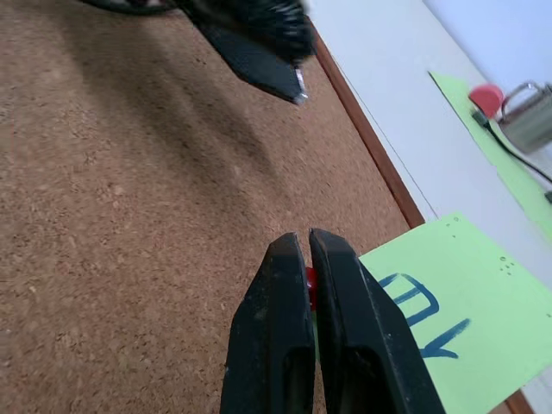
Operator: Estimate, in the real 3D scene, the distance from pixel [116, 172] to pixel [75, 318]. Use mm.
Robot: They're about 63 millimeters apart.
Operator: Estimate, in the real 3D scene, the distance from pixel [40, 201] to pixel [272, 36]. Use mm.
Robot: They're about 104 millimeters apart.
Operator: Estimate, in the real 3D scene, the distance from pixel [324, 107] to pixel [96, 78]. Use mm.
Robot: They're about 157 millimeters apart.
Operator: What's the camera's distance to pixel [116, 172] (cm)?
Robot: About 15 centimeters from the camera.
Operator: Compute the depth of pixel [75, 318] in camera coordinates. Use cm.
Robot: Around 11 centimeters.
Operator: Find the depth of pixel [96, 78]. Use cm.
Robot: 17 centimeters.
